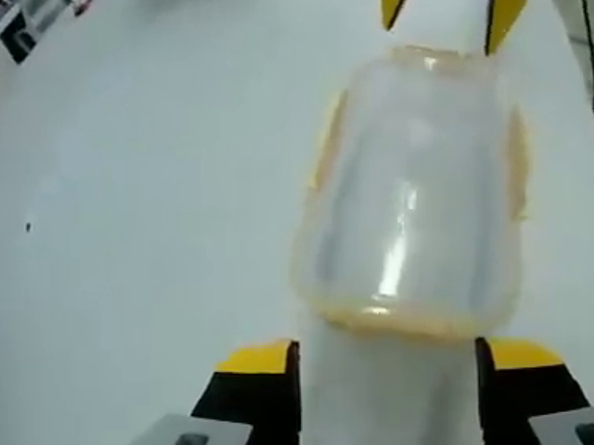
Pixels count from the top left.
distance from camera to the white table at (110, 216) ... 286 mm.
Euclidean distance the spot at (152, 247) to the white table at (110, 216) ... 69 mm.
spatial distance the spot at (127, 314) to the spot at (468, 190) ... 283 mm.
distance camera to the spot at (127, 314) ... 242 mm.
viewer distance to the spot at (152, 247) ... 261 mm.
